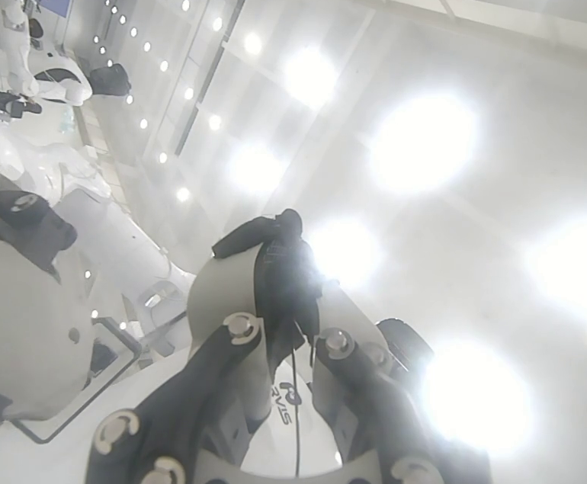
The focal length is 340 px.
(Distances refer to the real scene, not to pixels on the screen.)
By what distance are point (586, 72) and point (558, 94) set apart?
245mm

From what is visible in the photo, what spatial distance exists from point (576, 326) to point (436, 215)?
1635 mm

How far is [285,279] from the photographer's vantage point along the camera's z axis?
121 millimetres

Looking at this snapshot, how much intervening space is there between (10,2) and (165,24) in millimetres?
6243

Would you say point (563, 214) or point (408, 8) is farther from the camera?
point (408, 8)

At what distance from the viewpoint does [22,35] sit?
166.0cm

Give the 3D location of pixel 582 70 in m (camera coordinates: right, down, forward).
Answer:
(2.581, -1.518, 3.074)

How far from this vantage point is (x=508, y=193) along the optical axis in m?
3.366

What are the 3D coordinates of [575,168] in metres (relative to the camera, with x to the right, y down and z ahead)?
(2.521, -0.649, 3.040)

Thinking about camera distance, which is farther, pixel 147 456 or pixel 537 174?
pixel 537 174

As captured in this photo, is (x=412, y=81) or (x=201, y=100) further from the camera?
(x=201, y=100)

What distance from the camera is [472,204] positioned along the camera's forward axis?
357.1 cm

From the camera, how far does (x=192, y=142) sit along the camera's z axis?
6304 millimetres

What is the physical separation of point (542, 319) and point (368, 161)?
8.277 feet

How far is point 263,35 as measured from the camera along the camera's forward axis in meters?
5.517

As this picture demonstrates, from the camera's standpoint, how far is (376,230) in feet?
13.934

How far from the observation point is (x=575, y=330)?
10.017ft

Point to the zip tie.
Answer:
(293, 388)
